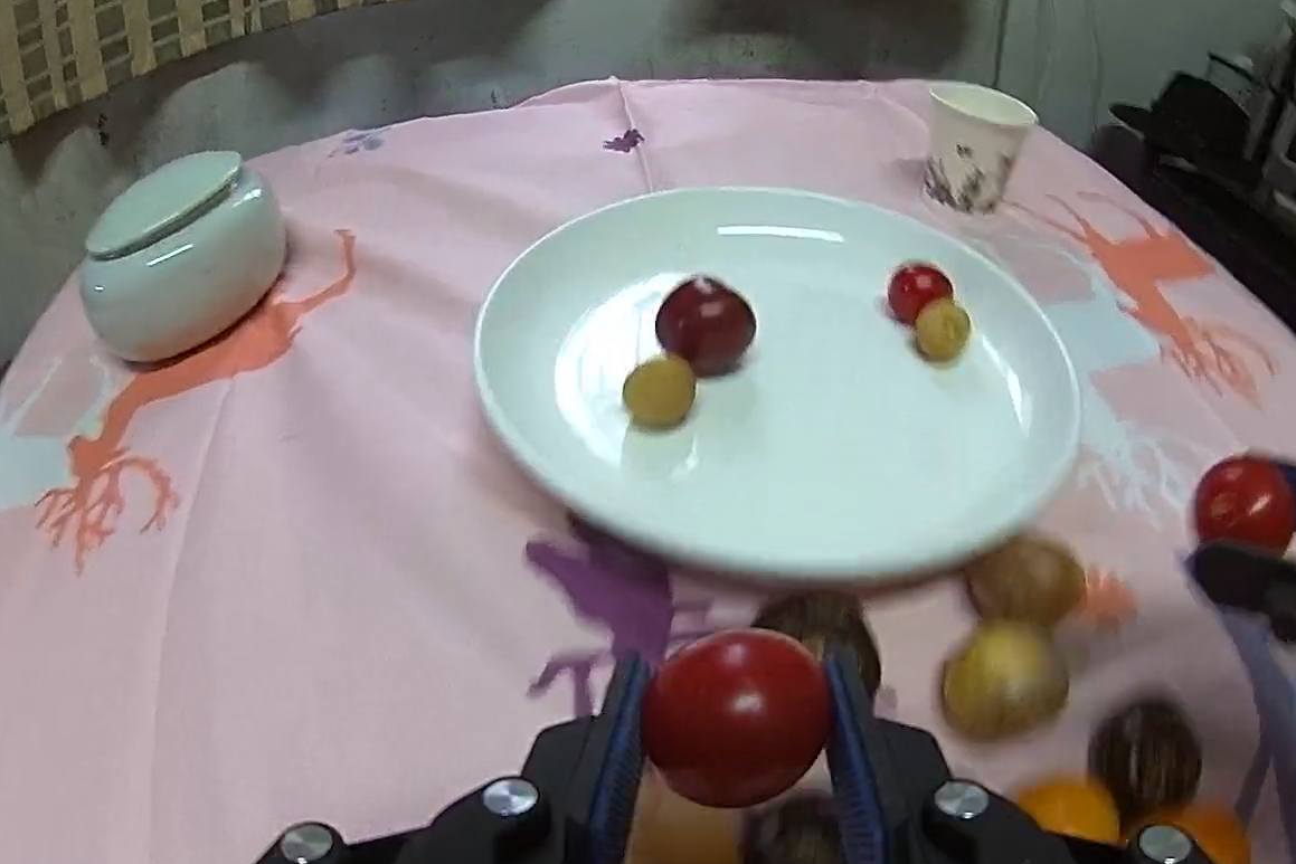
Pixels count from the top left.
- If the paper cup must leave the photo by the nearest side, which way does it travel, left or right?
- right
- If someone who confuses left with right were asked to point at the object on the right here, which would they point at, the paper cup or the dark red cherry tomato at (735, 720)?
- the dark red cherry tomato
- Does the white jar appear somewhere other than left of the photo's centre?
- no
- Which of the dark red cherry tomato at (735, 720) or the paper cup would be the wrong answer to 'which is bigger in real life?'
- the dark red cherry tomato
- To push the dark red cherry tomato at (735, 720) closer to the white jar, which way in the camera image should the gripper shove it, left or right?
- left
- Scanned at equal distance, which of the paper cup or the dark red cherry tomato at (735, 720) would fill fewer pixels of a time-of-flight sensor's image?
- the dark red cherry tomato
